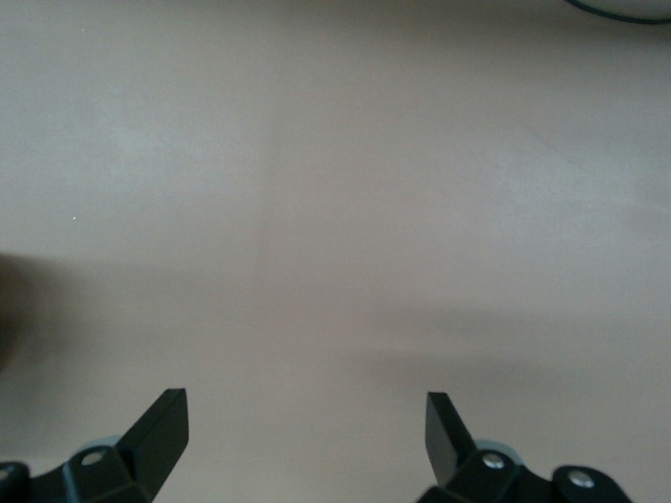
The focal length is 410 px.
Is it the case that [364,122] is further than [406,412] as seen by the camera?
No

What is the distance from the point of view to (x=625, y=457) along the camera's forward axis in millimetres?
556

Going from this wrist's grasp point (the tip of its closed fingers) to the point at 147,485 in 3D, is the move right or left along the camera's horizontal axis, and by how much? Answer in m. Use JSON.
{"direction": "left", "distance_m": 0.046}

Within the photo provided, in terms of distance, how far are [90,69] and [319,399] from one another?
490mm

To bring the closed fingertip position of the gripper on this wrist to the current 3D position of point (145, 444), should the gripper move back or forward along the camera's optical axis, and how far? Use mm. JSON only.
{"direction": "back", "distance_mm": 47}

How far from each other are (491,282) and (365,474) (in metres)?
0.30

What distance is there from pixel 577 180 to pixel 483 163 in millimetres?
126

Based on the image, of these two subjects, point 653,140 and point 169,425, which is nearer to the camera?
point 169,425

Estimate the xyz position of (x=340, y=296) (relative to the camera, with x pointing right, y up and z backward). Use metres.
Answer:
(0.003, -0.054, -0.515)

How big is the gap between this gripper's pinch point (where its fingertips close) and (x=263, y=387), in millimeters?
383

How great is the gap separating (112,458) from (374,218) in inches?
16.86

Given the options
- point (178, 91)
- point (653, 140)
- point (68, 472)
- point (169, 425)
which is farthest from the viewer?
point (653, 140)

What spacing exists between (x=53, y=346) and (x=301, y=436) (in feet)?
1.09

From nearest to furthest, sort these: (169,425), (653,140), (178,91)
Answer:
(169,425) < (178,91) < (653,140)

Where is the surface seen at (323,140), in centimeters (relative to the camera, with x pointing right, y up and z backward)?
(-1.8, 13.8, -49.7)

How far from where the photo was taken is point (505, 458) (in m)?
0.10

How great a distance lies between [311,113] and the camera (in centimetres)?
49.4

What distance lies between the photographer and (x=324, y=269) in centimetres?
51.1

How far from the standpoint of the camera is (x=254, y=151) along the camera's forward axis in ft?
1.62

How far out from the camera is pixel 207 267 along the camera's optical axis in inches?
19.80

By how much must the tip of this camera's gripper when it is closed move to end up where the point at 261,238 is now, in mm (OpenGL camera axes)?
(-84, 78, -340)

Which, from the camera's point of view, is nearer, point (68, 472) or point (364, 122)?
point (68, 472)

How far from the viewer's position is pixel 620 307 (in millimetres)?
537

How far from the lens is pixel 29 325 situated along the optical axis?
49.7 cm

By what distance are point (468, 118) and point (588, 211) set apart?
20.0cm

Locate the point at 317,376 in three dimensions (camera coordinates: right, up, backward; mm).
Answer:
(-27, -159, -523)

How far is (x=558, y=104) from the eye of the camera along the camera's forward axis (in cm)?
50.9
